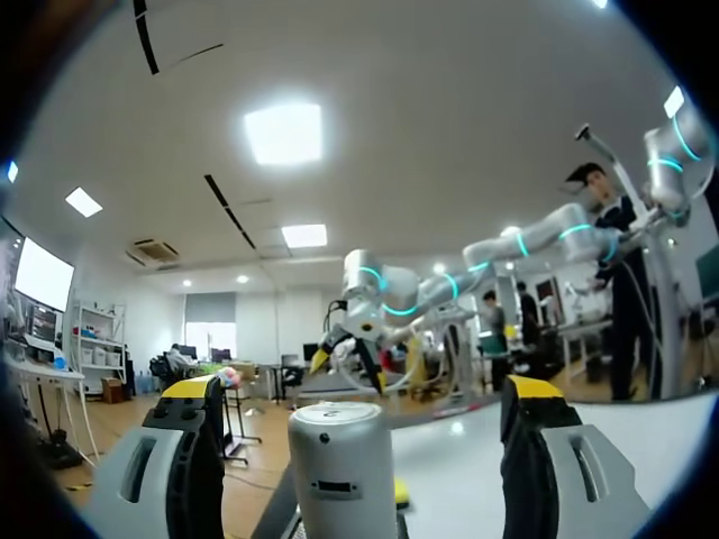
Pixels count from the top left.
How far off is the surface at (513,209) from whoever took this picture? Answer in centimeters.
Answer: 300
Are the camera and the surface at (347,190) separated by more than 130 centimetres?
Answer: Yes
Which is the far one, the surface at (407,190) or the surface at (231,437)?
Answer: surface at (407,190)
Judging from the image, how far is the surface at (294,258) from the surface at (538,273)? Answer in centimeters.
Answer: 554
